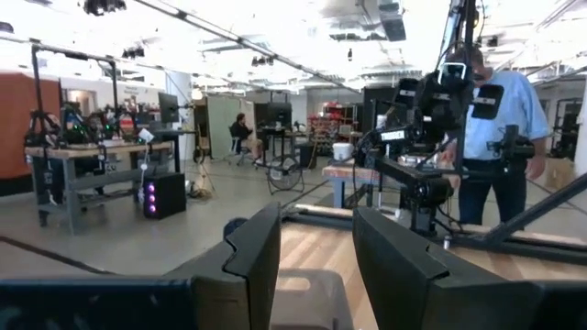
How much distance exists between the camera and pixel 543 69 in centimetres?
477.6

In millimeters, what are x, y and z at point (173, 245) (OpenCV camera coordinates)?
(-1114, 715, 2712)

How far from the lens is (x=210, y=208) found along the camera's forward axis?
150.03 inches

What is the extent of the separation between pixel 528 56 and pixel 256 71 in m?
4.552

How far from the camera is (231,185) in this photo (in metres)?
4.996

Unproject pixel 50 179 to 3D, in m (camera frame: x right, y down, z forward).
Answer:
(-2.524, 0.124, 3.033)

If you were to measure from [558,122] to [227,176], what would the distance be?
5.715 m

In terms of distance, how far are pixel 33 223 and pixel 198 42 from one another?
369.1cm

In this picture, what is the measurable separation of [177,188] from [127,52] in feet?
9.629

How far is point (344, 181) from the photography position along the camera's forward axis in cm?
179.9

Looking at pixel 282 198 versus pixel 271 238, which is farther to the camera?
pixel 282 198

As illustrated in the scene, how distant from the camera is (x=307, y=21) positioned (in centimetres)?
452.4

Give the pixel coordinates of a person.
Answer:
(498,135)

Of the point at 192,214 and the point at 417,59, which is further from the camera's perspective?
the point at 417,59

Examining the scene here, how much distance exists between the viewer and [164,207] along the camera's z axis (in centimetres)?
342.5

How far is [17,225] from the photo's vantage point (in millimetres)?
3121

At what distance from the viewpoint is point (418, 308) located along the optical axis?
0.205 feet

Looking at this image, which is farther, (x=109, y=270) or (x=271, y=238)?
(x=109, y=270)
